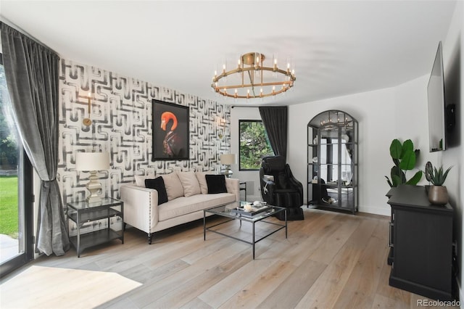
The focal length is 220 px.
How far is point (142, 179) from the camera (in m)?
3.467
